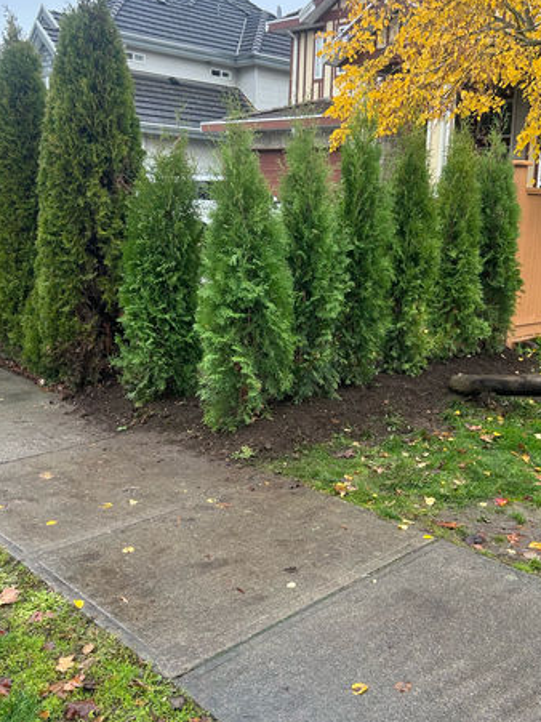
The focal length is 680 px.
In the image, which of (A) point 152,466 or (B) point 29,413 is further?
(B) point 29,413

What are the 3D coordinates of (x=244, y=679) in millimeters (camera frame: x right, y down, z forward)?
(-93, 1137, 2449)

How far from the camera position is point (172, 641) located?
2.67 metres

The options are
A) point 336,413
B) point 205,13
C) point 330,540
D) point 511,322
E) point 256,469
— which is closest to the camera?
point 330,540

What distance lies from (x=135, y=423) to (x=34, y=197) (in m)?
3.04

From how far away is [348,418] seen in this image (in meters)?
5.40

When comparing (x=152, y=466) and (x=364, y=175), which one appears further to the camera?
(x=364, y=175)

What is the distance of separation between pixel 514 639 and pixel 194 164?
427 cm

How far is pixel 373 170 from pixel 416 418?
2055mm

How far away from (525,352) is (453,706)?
6.02m

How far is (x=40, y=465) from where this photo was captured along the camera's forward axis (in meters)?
4.70

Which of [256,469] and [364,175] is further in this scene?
[364,175]

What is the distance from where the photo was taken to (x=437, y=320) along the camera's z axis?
21.7 ft

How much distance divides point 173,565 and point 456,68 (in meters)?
7.79

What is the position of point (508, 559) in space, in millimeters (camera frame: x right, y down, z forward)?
(1172, 978, 3321)

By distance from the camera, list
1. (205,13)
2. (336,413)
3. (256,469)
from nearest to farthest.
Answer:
(256,469) → (336,413) → (205,13)

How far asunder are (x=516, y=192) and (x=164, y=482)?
5011mm

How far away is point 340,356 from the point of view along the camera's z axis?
5657 millimetres

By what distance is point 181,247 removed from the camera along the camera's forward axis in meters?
5.46

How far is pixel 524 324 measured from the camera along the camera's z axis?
8.14 meters

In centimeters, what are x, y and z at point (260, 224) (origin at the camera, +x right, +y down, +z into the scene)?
(-7, -96, 480)

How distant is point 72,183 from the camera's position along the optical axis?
229 inches

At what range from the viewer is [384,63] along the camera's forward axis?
9.74 meters
